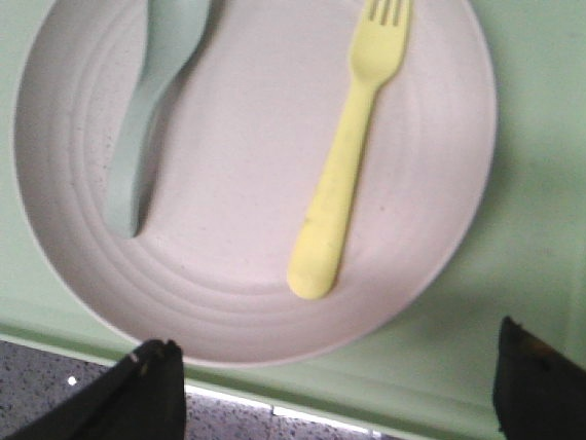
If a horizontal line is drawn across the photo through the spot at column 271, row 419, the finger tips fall above it.
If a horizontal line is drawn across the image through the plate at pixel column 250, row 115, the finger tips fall below it.
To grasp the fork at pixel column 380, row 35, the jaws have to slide right.
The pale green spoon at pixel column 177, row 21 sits 22 centimeters from the gripper's fingertips.
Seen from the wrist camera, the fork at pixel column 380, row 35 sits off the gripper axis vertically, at 7 centimeters up.
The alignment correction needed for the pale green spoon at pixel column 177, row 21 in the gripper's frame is 8 centimeters to the left and 8 centimeters up.
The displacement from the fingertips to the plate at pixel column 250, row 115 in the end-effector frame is 4 centimeters to the left, 4 centimeters up and 16 centimeters forward.
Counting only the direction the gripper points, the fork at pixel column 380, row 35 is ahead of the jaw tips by 17 centimeters.
